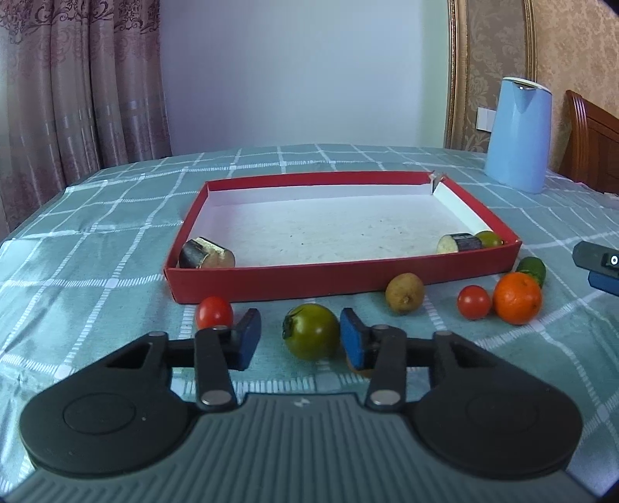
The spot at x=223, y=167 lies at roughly 50 cm from the camera.
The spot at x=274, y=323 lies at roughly 19 cm from the camera.
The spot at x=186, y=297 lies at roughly 20 cm from the camera.
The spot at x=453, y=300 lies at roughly 21 cm from the camera.
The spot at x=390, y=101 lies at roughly 101 cm from the camera.
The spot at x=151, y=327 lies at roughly 18 cm from the camera.
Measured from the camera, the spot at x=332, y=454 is 4 cm away.
